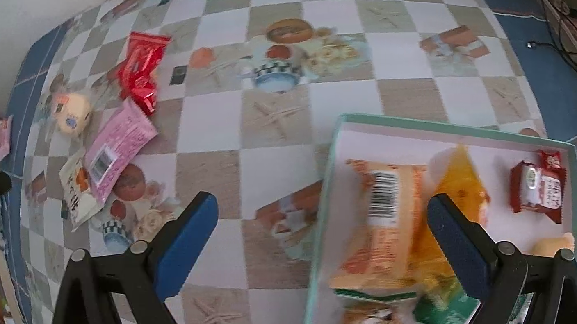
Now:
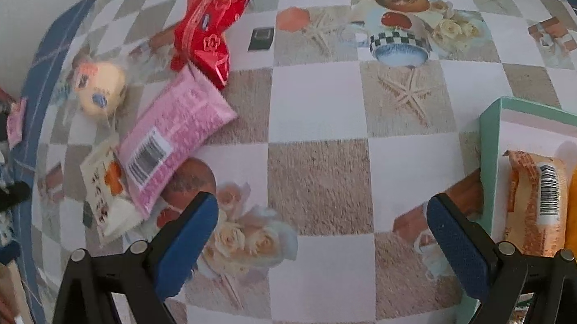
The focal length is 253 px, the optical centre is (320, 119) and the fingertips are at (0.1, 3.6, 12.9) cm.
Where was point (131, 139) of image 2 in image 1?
[91, 152]
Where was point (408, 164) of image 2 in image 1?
[268, 169]
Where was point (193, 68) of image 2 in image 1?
[130, 100]
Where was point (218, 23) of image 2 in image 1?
[144, 67]
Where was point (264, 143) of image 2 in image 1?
[174, 153]
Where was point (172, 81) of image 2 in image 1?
[117, 110]
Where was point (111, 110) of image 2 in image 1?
[80, 130]
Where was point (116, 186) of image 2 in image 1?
[83, 185]
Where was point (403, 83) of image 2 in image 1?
[273, 106]
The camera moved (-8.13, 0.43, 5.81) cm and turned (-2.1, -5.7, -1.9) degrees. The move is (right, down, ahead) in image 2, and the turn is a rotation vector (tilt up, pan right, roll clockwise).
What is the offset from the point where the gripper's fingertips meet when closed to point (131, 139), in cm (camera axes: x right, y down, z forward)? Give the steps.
Match in image 1: (91, 152)
Lens distortion: too large to triangulate
Estimated depth ≈ 13.7 cm
Right of the camera ≈ -12.9 cm
Down from the camera ≈ 1.4 cm
Offset = (right, down, depth) - fingertips = (-12.9, 1.4, 13.7) - (0.1, 3.6, 12.9) = (-13.0, -2.2, 0.8) cm
If I closed now, would that point be between the fingertips? no
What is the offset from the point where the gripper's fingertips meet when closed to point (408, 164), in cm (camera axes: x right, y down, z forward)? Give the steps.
Match in image 1: (268, 169)
Lens distortion: small
Corrected for the turn = (268, 169) rotated by (2.1, 5.7, 1.9) degrees = (293, 157)
Parallax in x = 293 - 408 = -115 px
Pixels from centre = 293 - 320 = -27 px
Depth = (focal length × move right - pixels from centre × move ahead) / parallax = (253 × (-8.13) - (-27) × 5.81) / (-115) = (-2056.89 - (-156.87)) / (-115) = -1900.02 / (-115) = 16.5 cm
Right of the camera ≈ 6.1 cm
Down from the camera ≈ 3.1 cm
Offset = (right, down, depth) - fingertips = (6.1, 3.1, 16.5) - (0.1, 3.6, 12.9) = (6.0, -0.5, 3.6) cm
If I closed now, would that point be between the fingertips? no
